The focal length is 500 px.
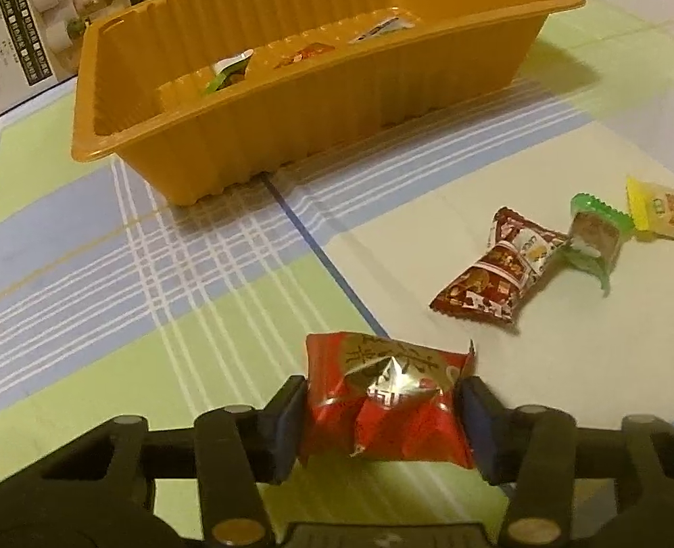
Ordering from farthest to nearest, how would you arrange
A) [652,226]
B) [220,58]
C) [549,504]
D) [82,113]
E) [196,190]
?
1. [220,58]
2. [196,190]
3. [82,113]
4. [652,226]
5. [549,504]

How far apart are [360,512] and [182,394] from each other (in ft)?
0.26

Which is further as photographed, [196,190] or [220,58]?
[220,58]

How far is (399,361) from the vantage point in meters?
0.14

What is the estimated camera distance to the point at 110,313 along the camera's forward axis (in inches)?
8.31

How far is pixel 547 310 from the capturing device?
179 millimetres

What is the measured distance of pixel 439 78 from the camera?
0.24m

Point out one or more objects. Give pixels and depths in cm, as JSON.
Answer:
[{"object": "red snack", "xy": [387, 401], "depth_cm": 13.4}]

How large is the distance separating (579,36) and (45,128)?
417mm

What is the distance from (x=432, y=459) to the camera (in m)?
0.14

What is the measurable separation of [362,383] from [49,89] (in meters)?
0.42

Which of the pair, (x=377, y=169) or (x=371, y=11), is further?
(x=371, y=11)

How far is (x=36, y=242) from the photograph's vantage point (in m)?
0.25

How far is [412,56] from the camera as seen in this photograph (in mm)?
220

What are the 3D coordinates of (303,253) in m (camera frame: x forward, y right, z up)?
(0.218, -0.014, 0.009)

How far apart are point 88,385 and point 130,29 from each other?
25.8 cm

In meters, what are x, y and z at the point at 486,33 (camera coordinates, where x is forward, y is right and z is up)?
(0.223, 0.072, 0.120)

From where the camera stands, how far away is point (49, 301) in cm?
22.1
